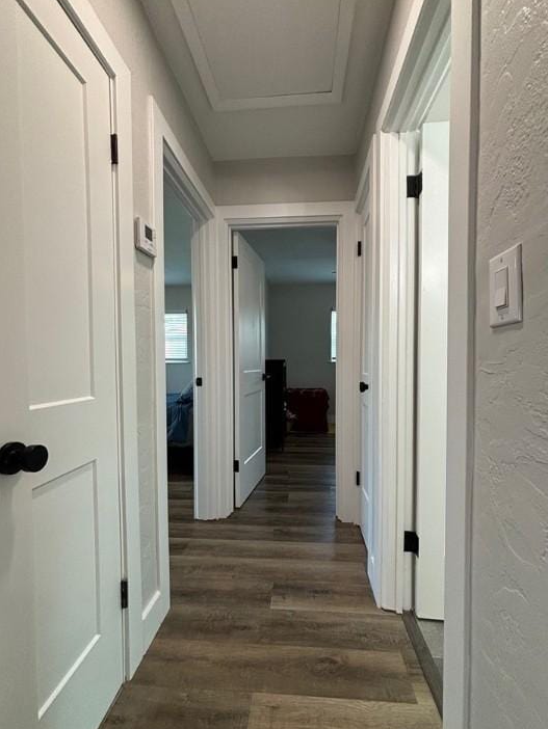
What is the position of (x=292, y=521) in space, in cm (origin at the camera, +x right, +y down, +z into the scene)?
(13, 108, 243)

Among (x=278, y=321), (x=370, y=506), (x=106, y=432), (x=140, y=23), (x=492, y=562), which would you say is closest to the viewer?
(x=492, y=562)

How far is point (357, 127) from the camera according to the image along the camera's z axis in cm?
216

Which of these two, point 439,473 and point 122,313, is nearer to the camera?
point 122,313

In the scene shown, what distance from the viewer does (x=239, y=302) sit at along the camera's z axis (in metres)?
2.68

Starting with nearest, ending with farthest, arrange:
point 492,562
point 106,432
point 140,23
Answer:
point 492,562 < point 106,432 < point 140,23

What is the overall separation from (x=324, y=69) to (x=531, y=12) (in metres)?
1.50

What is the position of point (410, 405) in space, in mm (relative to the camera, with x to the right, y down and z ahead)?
(580, 175, 1516)

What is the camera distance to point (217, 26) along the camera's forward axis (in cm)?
151

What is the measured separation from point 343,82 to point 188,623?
8.50 feet

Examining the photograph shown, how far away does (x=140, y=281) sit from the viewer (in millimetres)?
1407

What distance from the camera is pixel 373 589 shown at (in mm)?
1646

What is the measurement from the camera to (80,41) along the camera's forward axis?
1034 millimetres

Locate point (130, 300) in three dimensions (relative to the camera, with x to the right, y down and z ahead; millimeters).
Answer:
(-503, -224, 1288)

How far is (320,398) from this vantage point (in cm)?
554

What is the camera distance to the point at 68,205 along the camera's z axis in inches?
39.0

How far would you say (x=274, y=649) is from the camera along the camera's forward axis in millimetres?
1335

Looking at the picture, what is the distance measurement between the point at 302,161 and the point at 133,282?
5.70 ft

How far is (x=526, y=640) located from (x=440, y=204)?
4.77 ft

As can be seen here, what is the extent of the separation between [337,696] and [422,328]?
1.34 metres

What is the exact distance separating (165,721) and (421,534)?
1.09m

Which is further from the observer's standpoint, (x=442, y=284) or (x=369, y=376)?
(x=369, y=376)

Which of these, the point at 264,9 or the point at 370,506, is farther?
the point at 370,506
